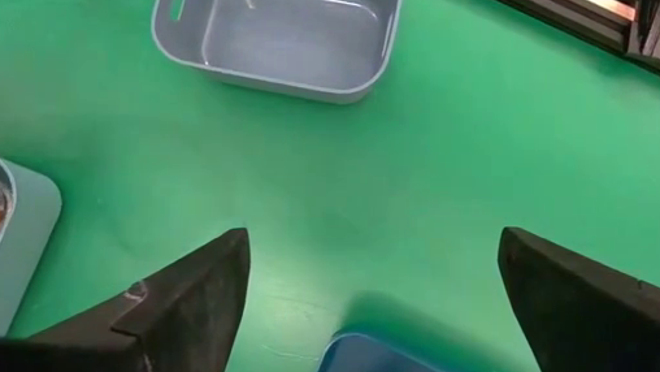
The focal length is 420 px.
(1) So how far is the point at (x=376, y=128) from the point at (x=459, y=354)?
A. 0.176 m
B. 0.246 m
Solution: A. 0.176 m
(2) Distance of the point at (x=376, y=128) from the lens?
A. 0.596 m
B. 0.321 m
Solution: B. 0.321 m
(3) Estimate the true distance between the point at (x=126, y=260) and the point at (x=622, y=85).
A. 0.221 m
B. 0.401 m
Solution: B. 0.401 m
(4) How far does the camera sit from the point at (x=126, y=260)?
A. 0.322 m
B. 0.214 m
Solution: A. 0.322 m
(5) what is distance of the point at (x=399, y=174) to the camera
A. 0.117 m
B. 0.071 m
C. 0.192 m
D. 0.316 m
Solution: D. 0.316 m
